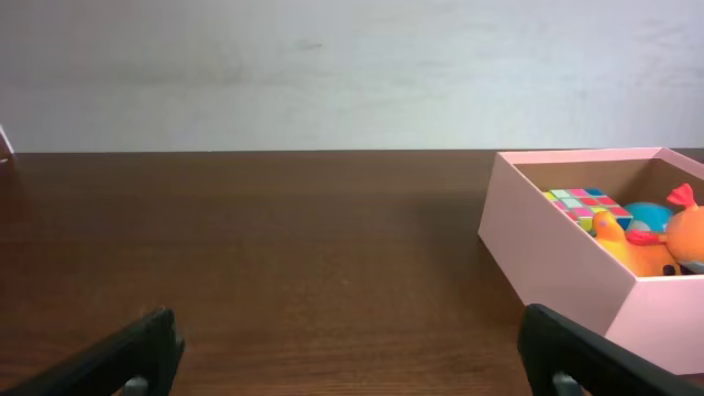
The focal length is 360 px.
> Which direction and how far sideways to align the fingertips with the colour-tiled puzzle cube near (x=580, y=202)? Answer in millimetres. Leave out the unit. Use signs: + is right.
235
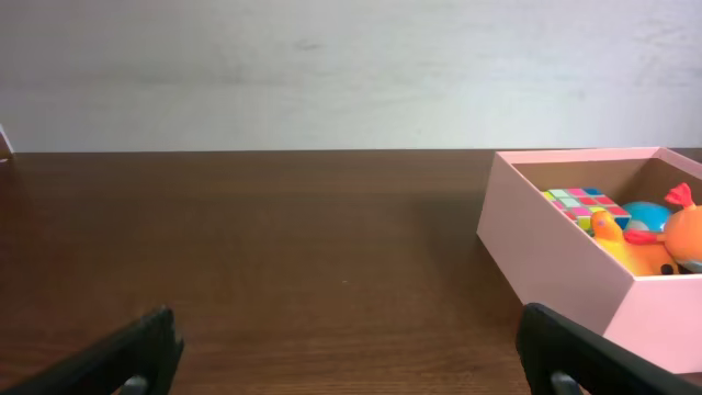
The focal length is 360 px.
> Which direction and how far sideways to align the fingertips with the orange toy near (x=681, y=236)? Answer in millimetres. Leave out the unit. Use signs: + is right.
253
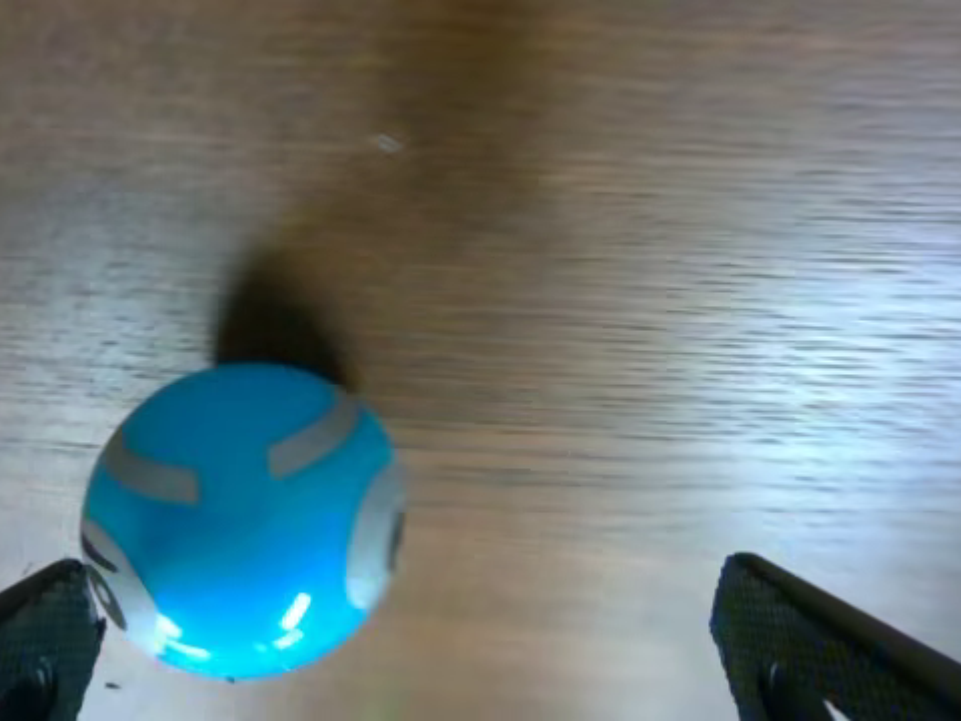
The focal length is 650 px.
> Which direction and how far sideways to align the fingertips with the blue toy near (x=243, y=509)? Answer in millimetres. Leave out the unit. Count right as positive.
-25
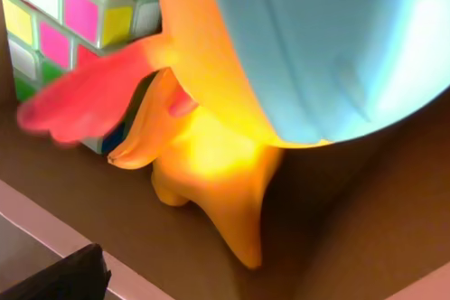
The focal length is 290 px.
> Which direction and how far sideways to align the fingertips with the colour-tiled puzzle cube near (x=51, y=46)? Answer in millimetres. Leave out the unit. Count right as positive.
-85
